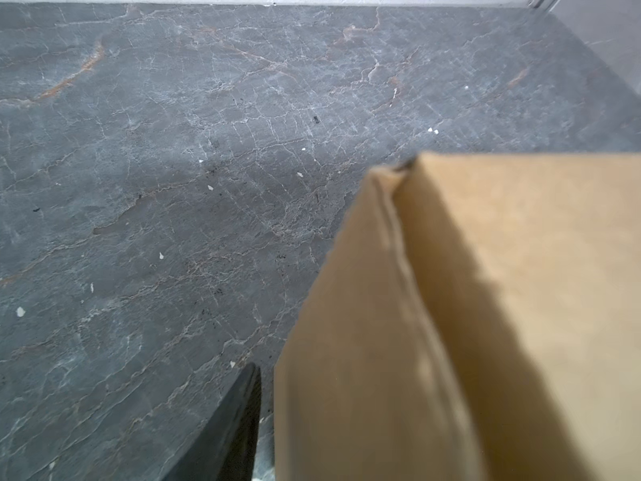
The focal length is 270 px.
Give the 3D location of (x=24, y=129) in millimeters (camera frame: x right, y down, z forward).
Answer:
(-211, -73, 180)

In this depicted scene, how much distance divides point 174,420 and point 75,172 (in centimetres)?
16.6

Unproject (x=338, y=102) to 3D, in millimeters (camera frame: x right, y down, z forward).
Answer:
(18, -132, 271)

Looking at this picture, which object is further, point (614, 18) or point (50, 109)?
point (614, 18)

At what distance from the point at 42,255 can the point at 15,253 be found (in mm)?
14

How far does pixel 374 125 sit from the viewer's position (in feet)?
0.890

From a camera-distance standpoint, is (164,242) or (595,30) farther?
(595,30)

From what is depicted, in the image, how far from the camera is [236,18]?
0.925 feet

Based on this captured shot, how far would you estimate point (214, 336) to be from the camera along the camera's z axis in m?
0.164

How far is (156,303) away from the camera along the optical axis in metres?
0.163

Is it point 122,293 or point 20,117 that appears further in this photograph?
point 20,117

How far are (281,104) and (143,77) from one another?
4.72 inches

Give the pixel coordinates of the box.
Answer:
(510, 292)

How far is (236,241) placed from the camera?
0.190m

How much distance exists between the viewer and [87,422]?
5.32 inches

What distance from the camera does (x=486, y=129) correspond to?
12.52 inches

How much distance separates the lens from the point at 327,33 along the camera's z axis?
1.024ft

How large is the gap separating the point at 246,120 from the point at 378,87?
0.519 feet
